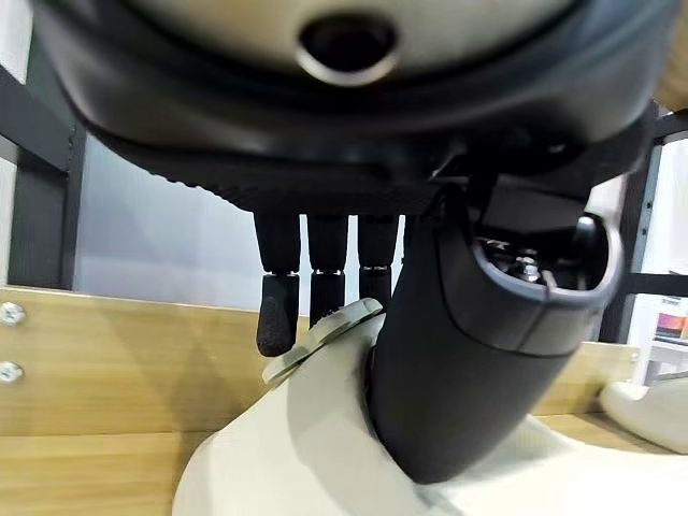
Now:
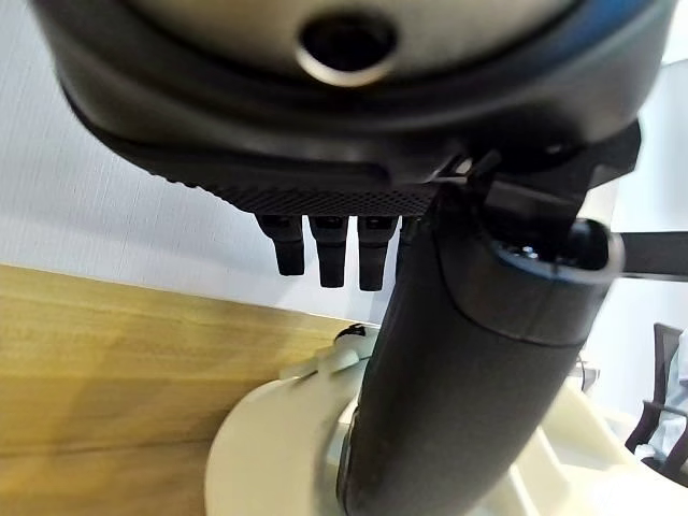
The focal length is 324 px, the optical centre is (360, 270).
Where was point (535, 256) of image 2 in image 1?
on the gripper
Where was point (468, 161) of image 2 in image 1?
on the gripper
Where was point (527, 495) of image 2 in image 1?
out of view
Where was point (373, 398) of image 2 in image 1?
on the gripper
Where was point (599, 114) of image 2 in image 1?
on the gripper
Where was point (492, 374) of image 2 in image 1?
on the gripper
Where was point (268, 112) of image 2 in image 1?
on the gripper
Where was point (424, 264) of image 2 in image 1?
on the gripper
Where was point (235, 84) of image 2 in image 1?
on the gripper
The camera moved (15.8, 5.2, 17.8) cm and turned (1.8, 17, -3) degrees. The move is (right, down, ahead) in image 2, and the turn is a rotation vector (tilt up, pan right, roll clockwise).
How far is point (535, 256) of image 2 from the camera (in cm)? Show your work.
In image 1: it moves with the camera, so can't triangulate
Depth by eye ≈ 5.5 cm
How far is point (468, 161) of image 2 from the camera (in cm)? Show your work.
In image 1: it moves with the camera, so can't triangulate
Depth by eye ≈ 5.5 cm
